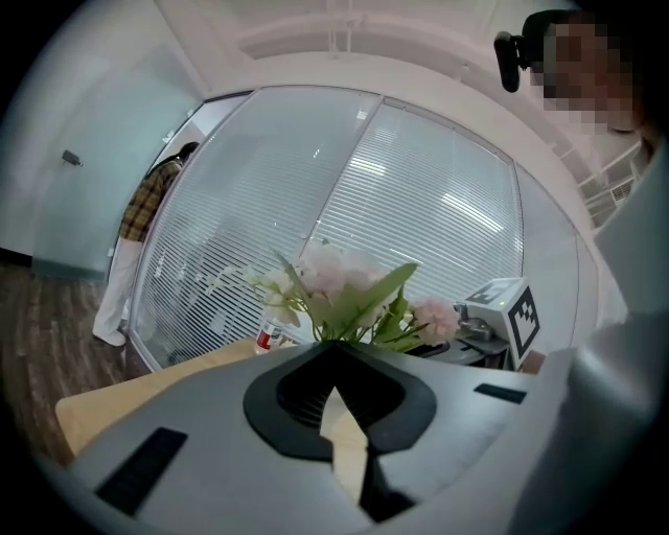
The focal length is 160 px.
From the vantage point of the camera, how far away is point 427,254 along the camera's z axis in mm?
605

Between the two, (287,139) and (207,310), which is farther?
(287,139)

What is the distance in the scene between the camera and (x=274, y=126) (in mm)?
753

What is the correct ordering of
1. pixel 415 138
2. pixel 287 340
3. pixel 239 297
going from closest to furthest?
pixel 287 340 → pixel 239 297 → pixel 415 138

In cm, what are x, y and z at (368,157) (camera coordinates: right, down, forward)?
(17.0, -54.7, 69.0)

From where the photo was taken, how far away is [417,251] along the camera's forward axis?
2.001ft

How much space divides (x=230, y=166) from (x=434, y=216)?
110.7 cm

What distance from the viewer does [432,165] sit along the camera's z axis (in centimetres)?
67.2

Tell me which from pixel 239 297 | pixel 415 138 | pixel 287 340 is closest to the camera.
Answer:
pixel 287 340

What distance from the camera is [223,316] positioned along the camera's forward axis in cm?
60.2

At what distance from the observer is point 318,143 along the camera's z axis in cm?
70.6

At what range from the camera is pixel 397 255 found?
61.2cm

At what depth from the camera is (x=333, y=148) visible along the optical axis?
693 millimetres

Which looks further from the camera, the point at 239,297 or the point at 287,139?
the point at 287,139

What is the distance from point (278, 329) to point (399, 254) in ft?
1.76

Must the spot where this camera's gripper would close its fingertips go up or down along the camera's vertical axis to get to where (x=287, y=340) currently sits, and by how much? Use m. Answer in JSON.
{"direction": "down", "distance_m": 0.214}

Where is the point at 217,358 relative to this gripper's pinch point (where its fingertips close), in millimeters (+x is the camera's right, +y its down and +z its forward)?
(-336, 208, 238)

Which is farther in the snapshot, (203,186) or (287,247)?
(203,186)

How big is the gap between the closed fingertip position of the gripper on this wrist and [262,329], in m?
0.48

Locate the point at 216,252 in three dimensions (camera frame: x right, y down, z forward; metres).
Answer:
(-0.557, -0.066, 0.648)

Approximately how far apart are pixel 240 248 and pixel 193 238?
0.34 m

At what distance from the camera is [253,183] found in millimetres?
689

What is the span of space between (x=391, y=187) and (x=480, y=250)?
52.1cm

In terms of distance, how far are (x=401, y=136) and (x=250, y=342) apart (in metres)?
1.26

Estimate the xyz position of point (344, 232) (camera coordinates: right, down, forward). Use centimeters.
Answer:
(4.1, -13.9, 63.8)

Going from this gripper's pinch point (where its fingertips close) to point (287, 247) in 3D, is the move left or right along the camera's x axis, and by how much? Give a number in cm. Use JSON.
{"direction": "left", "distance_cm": 19.5}

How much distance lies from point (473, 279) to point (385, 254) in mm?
433
